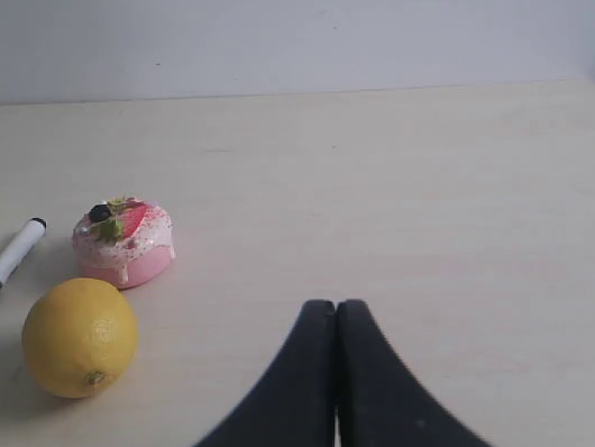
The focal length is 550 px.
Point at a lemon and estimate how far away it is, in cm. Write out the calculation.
Position in the image: (79, 337)
Edges: (46, 295), (113, 381)
Size in pixels = √((113 - 46)² + (381 - 295)²) = 109 px
Real size ≈ 5.8 cm
Depth = focal length × real size / size in pixels = 550 × 5.8 / 109 = 29.3 cm
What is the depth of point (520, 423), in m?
0.289
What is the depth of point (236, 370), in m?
0.320
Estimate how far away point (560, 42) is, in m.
0.673
